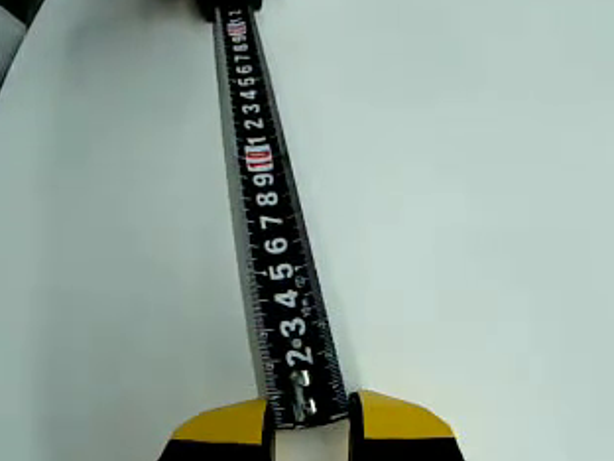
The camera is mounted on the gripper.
3D dist pixel (20, 196) to pixel (532, 274)	24.3 centimetres
pixel (542, 375) range from camera	12.5 centimetres
viewer distance to pixel (532, 274)	14.2 centimetres
point-to-point distance pixel (349, 113)–pixel (542, 375)	13.7 centimetres
sensor-to-pixel (136, 113) distance	19.8 centimetres
